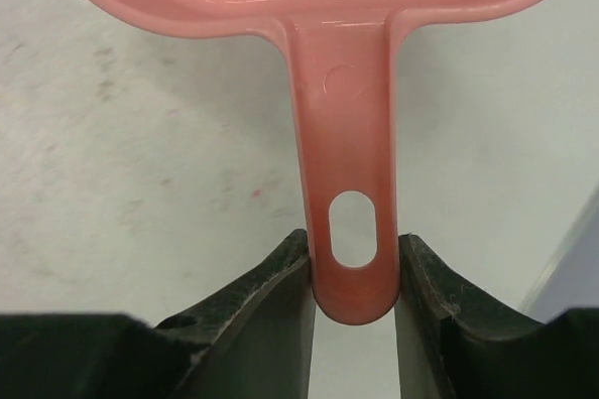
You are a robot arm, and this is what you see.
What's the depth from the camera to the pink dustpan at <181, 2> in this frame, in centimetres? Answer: The depth is 12.4 centimetres.
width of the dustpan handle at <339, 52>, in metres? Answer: My estimate is 0.026 metres.
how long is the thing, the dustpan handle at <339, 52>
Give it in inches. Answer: 3.4 inches.
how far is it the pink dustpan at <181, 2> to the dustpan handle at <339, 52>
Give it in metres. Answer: About 0.050 metres apart.
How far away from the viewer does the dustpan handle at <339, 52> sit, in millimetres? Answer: Close to 115 millimetres.
